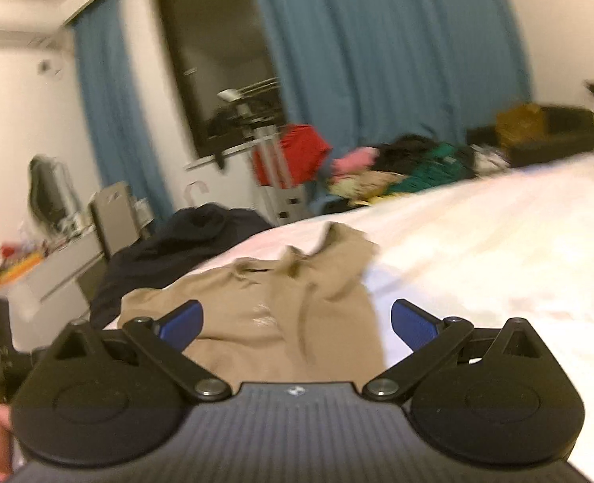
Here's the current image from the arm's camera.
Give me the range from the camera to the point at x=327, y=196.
around 149.6 cm
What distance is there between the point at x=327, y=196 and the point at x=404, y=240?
around 101.3 cm
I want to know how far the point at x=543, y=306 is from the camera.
around 27.4 cm
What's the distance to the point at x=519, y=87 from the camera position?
around 130.4 cm
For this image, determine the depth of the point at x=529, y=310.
around 28.2 cm
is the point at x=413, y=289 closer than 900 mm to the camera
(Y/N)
Y
